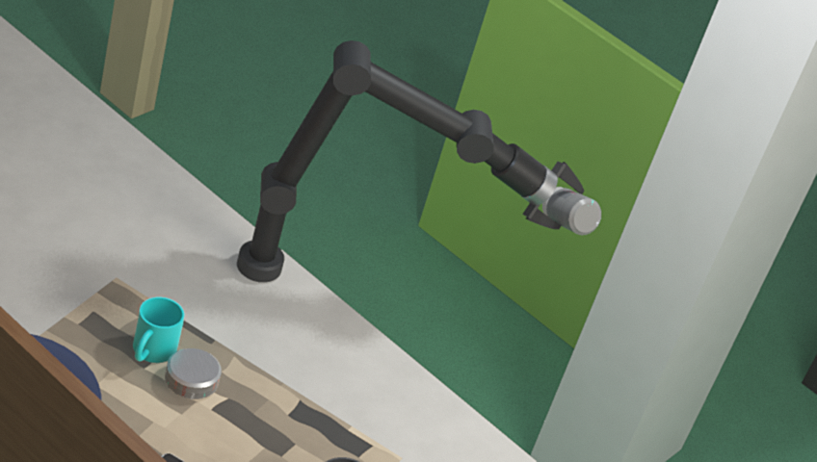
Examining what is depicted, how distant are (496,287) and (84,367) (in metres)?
1.924

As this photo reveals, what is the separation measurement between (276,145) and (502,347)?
2.850 ft

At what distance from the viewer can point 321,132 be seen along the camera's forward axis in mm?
2856

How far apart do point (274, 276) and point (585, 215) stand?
0.535m

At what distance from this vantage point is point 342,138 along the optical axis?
16.005ft

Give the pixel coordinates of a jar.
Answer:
(572,211)

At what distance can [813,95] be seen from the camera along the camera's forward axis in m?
3.396

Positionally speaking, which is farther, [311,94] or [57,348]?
[311,94]

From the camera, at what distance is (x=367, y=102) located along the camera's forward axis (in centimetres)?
503.0

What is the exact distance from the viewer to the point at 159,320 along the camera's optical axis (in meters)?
2.873

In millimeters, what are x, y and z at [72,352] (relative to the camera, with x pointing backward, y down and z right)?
(-2785, 189, -520)

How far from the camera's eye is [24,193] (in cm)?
307.1

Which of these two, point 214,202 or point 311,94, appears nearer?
point 214,202

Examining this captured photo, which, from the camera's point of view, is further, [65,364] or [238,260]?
[238,260]

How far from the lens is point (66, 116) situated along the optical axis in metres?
3.255

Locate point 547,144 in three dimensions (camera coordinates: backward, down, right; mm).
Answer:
(-4261, -204, 330)

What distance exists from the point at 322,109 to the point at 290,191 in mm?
165

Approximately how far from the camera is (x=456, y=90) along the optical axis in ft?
16.978
